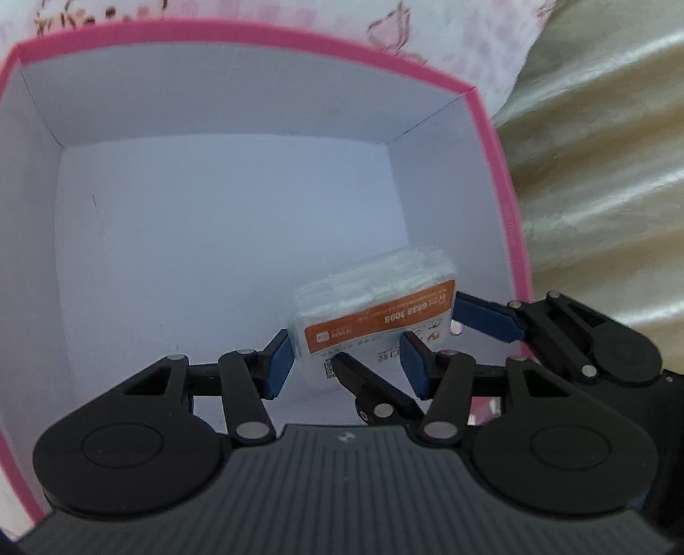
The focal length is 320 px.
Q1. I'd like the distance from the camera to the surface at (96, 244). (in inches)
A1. 6.2 in

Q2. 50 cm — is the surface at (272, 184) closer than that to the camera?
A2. Yes

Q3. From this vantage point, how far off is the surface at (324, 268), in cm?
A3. 23.6 cm

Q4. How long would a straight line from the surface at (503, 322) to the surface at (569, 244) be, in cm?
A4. 40.7 cm

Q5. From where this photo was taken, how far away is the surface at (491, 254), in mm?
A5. 206 mm

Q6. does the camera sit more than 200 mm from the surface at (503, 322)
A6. No

